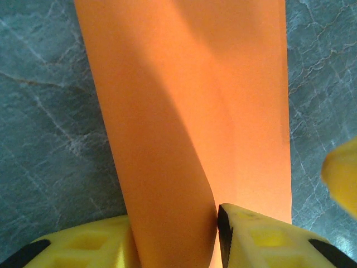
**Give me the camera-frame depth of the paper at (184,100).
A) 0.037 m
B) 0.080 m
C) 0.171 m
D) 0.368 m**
B

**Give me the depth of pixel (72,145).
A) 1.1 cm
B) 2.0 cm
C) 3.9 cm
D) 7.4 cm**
D

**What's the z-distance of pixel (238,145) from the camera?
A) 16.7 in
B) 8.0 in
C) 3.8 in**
C

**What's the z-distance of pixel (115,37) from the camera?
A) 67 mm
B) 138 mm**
A

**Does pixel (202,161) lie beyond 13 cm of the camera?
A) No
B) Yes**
A

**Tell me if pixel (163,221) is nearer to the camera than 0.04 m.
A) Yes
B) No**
B

